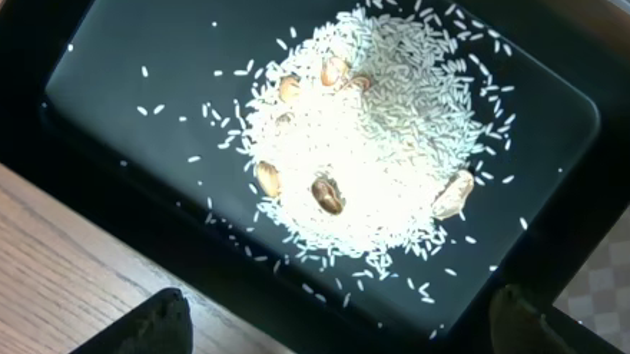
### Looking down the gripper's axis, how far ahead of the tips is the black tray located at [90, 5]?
about 0.167 meters

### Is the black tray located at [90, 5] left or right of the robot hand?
left

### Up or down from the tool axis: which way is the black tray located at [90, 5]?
up

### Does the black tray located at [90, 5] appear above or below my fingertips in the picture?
above

